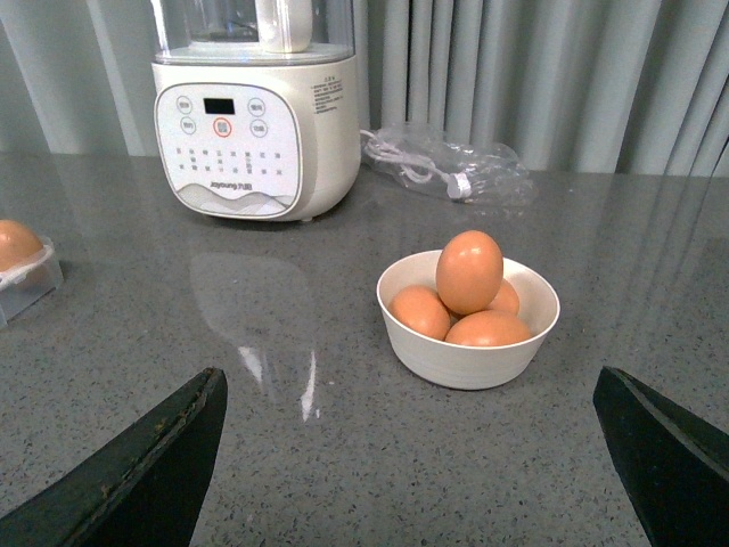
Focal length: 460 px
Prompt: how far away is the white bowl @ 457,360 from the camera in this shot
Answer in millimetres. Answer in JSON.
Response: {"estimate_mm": 262}

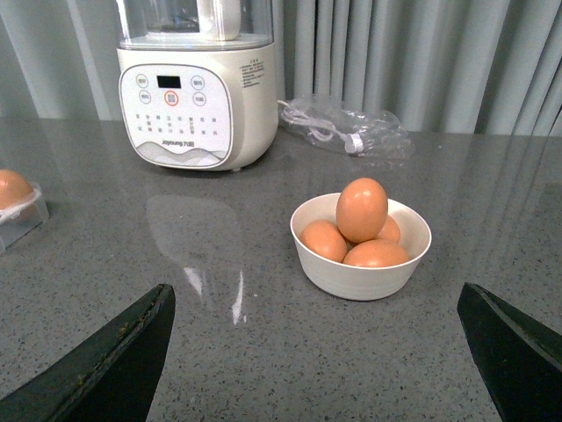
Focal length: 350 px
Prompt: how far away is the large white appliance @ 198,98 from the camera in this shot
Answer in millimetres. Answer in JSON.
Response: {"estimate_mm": 420}

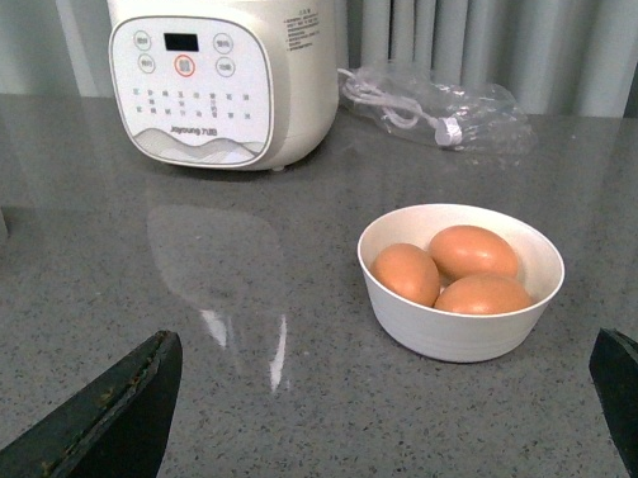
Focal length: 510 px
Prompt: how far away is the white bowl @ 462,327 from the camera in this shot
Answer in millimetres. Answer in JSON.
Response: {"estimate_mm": 254}

